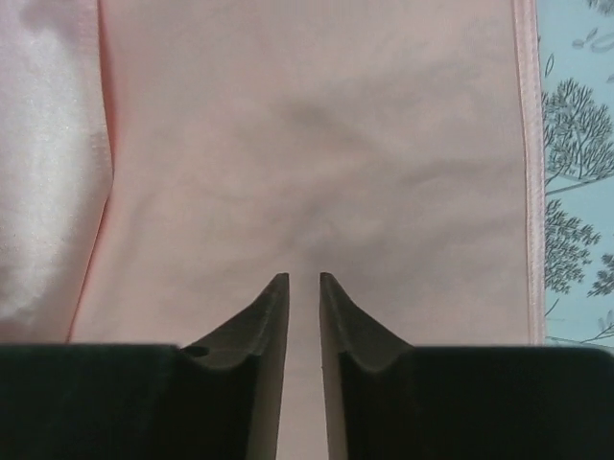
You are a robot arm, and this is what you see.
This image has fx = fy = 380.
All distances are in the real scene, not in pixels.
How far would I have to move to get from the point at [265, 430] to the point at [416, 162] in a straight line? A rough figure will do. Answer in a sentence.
As the crow flies, the point at [265, 430] to the point at [416, 162] is 13 cm.
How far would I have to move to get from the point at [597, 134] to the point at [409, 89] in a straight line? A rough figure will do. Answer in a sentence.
As the crow flies, the point at [597, 134] to the point at [409, 89] is 8 cm.
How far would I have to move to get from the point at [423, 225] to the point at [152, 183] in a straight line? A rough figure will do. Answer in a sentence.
As the crow flies, the point at [423, 225] to the point at [152, 183] is 14 cm.
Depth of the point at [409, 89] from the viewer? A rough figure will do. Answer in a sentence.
Looking through the camera, the point at [409, 89] is about 16 cm away.
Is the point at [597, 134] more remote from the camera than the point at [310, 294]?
no
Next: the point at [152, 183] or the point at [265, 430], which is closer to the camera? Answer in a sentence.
Checking the point at [152, 183] against the point at [265, 430], the one with less depth is the point at [265, 430].
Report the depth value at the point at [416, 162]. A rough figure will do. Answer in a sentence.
The distance from the camera to the point at [416, 162] is 17 cm.
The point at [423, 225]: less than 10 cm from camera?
no
